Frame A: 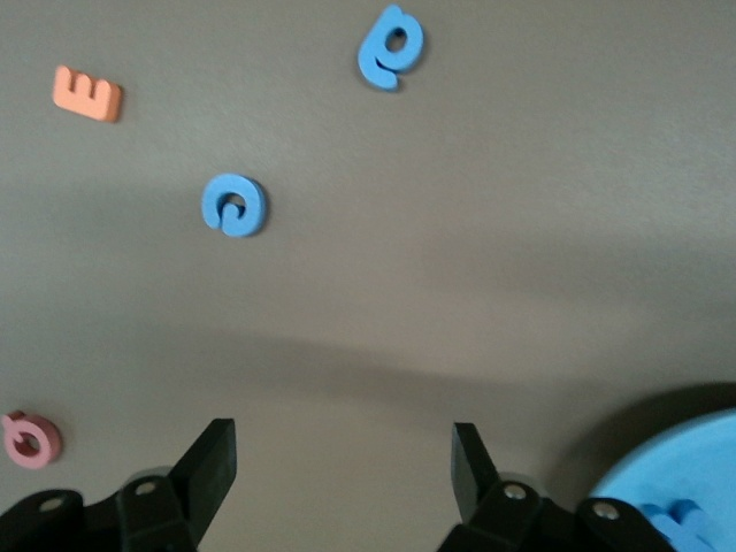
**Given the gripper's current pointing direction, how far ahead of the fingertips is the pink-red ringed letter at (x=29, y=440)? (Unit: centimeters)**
Roughly 11.3 cm ahead of the tips.

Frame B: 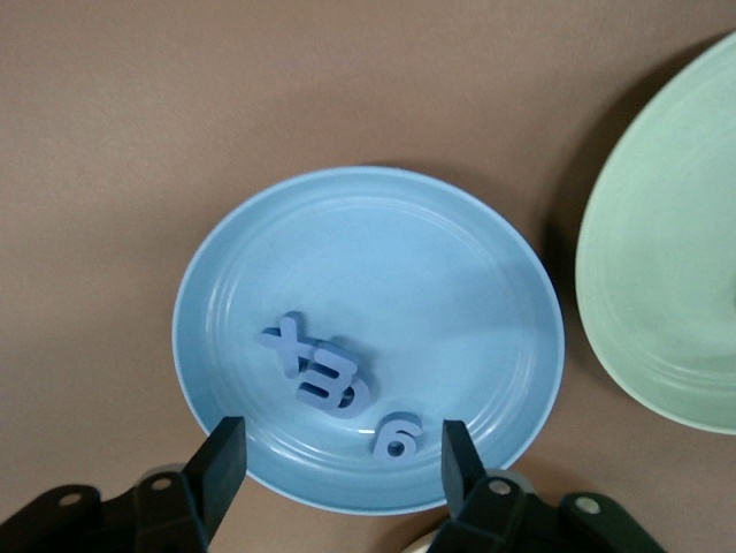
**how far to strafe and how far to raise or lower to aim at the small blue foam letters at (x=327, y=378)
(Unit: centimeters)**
Go 1.3 cm left and 0.4 cm up.

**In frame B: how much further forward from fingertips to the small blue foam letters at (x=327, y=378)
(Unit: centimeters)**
7.4 cm ahead.

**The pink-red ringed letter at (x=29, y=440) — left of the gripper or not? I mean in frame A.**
yes

